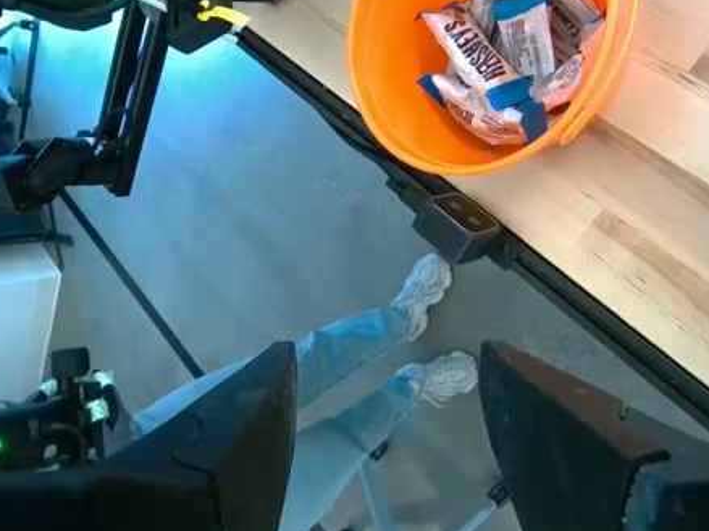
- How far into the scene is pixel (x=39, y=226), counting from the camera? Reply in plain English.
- 2.89 meters from the camera.
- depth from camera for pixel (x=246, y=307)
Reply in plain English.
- I'd estimate 1.95 meters.
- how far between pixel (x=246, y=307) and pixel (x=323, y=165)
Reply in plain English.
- roughly 0.65 meters
